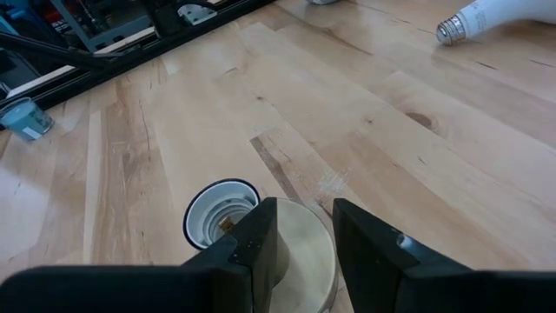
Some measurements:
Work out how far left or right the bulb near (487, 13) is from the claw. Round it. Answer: Something like 0.19 meters to the right.
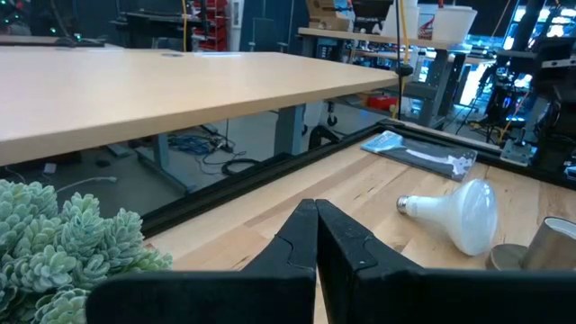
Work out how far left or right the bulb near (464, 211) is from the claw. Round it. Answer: Something like 0.20 meters to the right.
